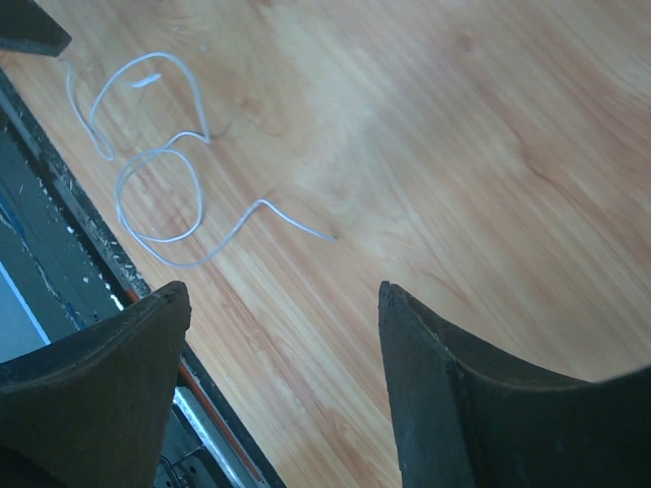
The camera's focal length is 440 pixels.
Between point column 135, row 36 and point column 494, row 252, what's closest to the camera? point column 494, row 252
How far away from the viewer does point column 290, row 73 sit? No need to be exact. 231 millimeters
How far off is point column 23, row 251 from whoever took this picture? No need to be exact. 381 millimeters
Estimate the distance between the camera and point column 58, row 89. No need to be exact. 319 millimeters
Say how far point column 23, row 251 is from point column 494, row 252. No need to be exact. 397 millimeters
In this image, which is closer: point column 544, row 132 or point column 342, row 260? point column 544, row 132
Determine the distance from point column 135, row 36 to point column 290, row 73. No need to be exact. 121 millimeters
